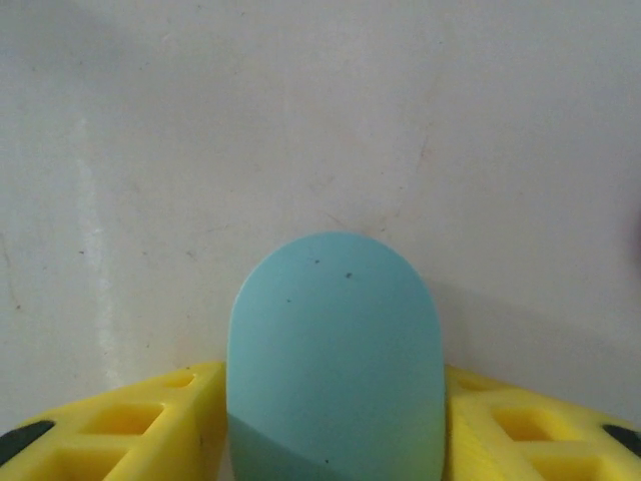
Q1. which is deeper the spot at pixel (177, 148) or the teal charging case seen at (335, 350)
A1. The spot at pixel (177, 148).

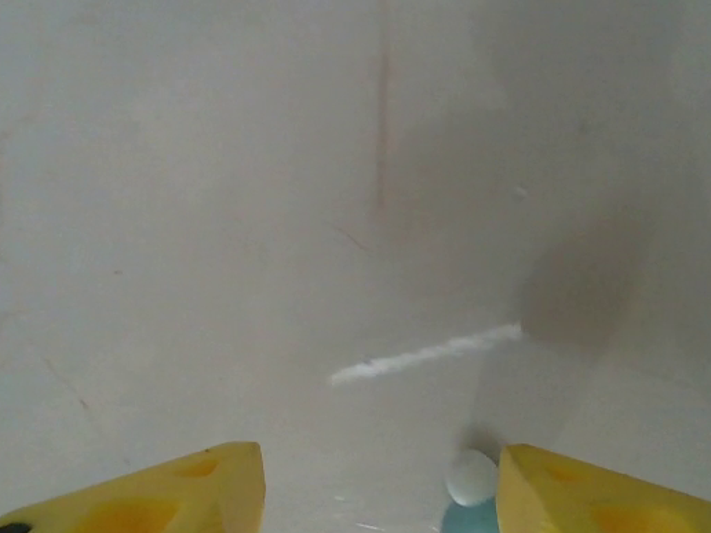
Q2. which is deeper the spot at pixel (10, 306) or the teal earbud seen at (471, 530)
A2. The spot at pixel (10, 306).

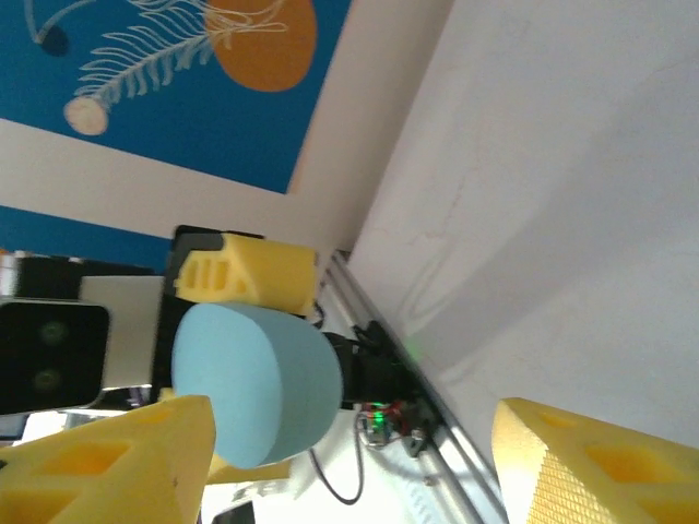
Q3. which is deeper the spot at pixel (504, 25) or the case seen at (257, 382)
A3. The spot at pixel (504, 25).

